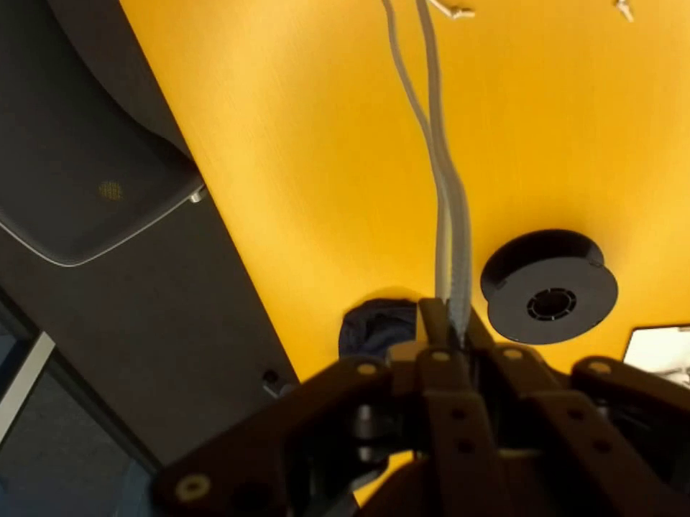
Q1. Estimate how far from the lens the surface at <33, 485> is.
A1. 3115 mm

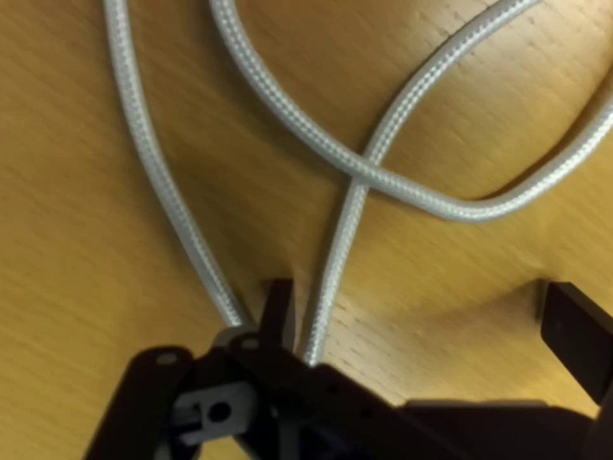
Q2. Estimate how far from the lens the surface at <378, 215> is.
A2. 152 mm

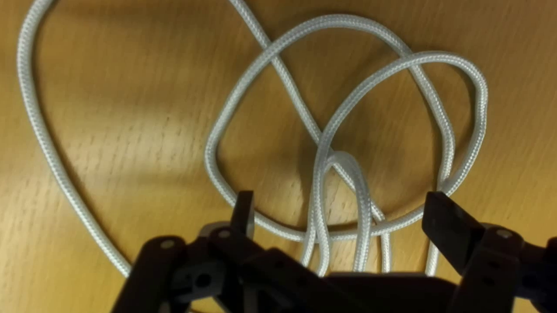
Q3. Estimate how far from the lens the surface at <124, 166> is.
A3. 175 mm

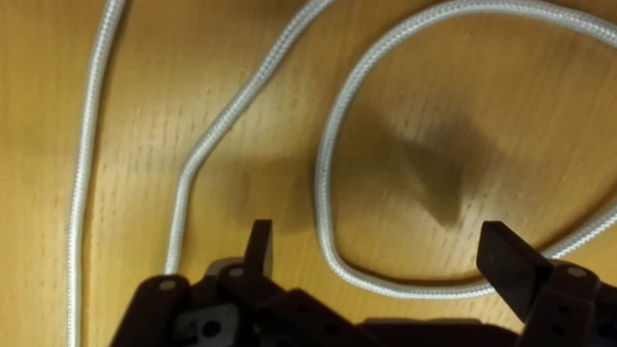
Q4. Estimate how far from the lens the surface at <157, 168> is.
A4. 173 mm

